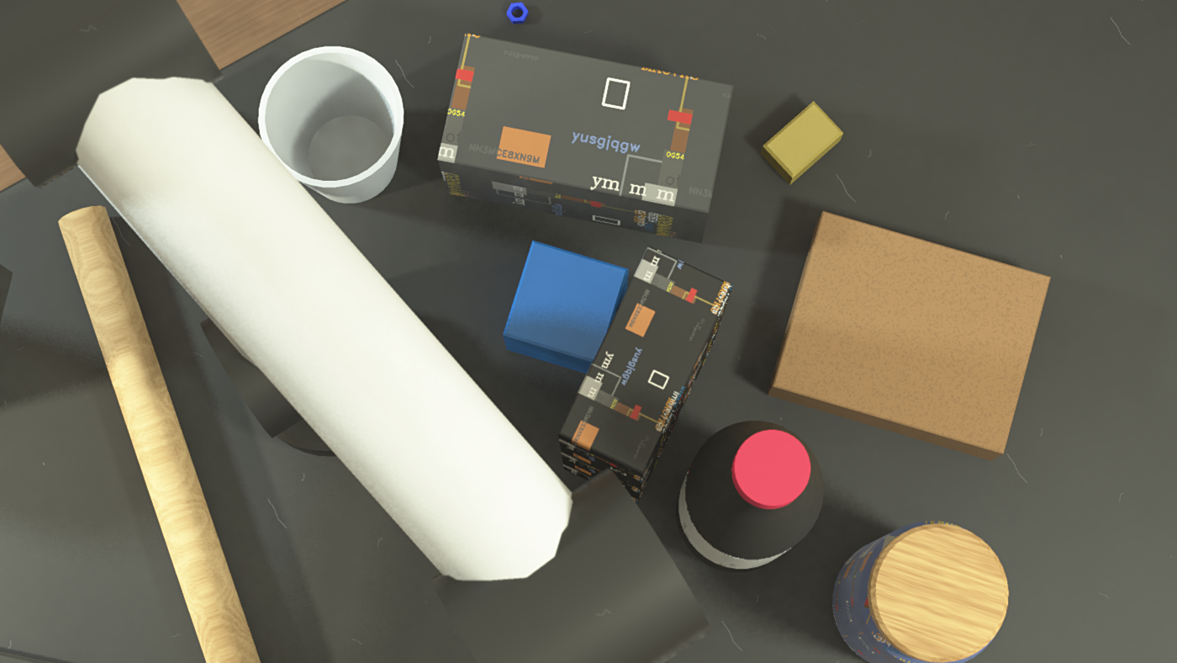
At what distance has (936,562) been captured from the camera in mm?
934

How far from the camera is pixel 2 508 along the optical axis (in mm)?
1078

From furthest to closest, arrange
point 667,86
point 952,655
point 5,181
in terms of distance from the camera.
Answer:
point 5,181 → point 667,86 → point 952,655

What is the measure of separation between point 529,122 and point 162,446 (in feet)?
0.792

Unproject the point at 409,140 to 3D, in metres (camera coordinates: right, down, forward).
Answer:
(-0.093, -0.098, 1.108)

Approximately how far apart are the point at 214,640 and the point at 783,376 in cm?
30.6

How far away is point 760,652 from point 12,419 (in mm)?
395

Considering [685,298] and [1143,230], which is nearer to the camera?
[685,298]

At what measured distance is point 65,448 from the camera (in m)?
1.083

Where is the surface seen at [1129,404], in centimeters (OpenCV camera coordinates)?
(27.4, 3.7, 108.4)

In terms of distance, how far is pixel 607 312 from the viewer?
1043 mm

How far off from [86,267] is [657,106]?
0.298 m

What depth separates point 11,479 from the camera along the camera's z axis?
1.081m

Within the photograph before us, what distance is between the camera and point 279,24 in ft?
6.259

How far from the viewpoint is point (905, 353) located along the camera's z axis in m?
1.054

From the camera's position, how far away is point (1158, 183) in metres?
1.102

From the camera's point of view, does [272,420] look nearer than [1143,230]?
Yes

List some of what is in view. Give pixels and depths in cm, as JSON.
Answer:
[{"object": "box", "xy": [910, 336], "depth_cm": 105.5}]
